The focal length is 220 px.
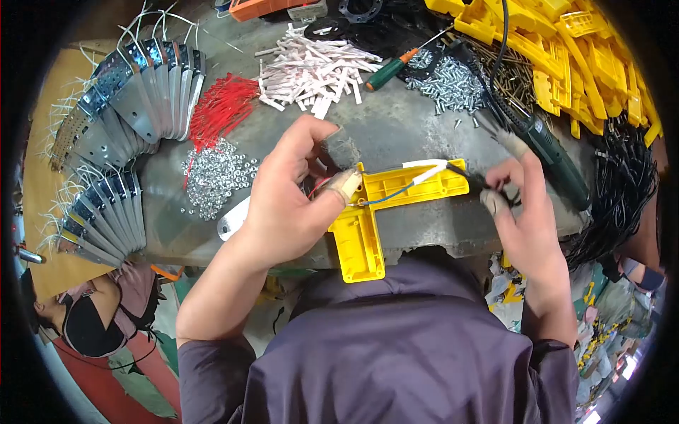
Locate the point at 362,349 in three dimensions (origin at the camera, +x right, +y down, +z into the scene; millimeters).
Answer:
(16, 111, 164)

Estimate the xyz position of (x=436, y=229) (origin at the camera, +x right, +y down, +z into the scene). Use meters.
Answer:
(0.105, 0.010, 0.230)

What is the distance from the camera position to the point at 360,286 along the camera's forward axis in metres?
0.282

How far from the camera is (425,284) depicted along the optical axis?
0.260m

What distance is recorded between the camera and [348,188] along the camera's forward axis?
15.6 centimetres

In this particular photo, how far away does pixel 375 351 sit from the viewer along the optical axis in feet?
0.527

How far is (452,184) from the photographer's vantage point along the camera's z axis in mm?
193

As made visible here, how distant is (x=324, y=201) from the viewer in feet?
0.491

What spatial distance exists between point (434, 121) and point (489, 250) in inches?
6.80

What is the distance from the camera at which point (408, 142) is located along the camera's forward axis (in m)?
0.222

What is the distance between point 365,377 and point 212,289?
16.5cm

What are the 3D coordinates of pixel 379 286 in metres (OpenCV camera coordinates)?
(0.047, 0.086, 0.273)

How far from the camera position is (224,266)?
174 mm

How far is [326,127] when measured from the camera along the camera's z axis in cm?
12.9
